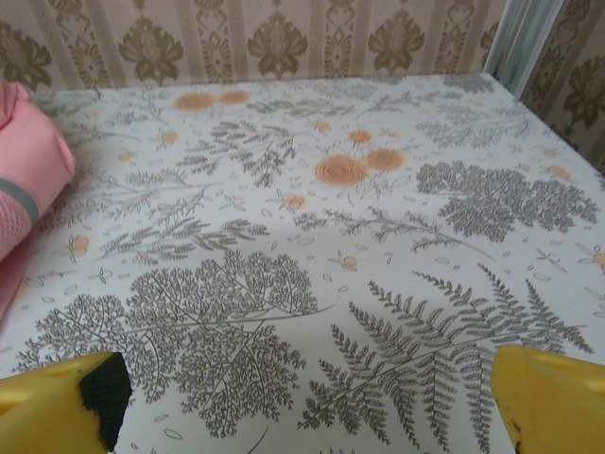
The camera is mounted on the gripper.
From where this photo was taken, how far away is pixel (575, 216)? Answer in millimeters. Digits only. 264
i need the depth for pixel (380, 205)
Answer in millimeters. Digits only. 269
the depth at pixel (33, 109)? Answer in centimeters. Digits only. 27.1
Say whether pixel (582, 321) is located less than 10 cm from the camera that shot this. no
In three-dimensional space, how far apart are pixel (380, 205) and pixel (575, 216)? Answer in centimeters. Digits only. 14.1
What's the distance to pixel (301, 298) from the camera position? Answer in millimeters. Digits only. 213
